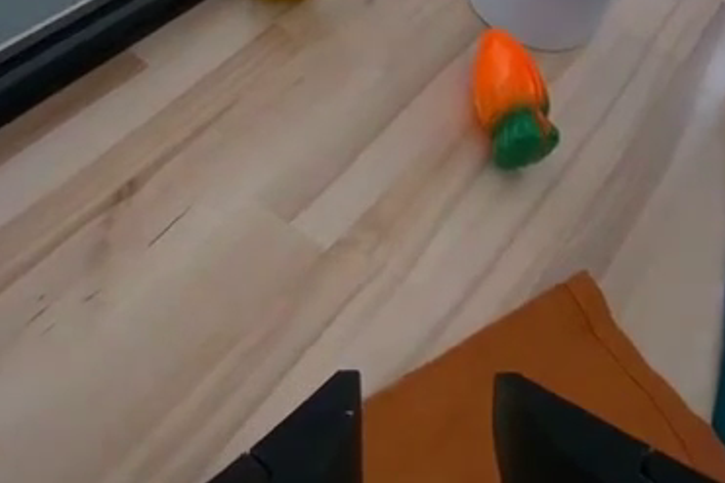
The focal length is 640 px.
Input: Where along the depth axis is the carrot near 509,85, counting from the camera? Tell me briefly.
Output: Maybe 34.5 cm.
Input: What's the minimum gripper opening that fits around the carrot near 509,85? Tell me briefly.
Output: About 3.9 cm, judging by the image.
